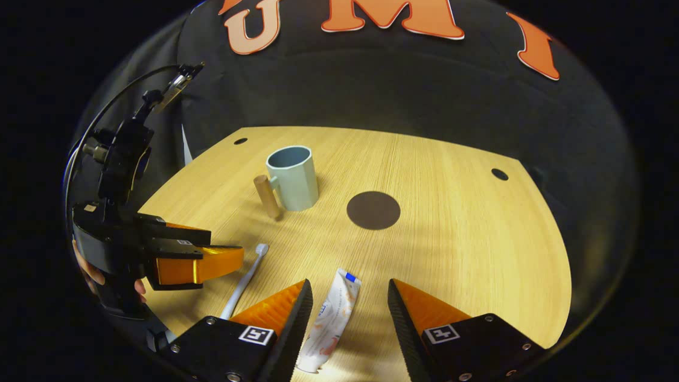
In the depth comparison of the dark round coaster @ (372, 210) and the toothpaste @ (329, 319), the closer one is the toothpaste.
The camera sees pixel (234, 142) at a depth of sixty-one centimetres.
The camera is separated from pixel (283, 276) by twenty-three centimetres.
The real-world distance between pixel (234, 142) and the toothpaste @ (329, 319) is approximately sixty-eight centimetres.
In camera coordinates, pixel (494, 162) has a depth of forty centimetres.
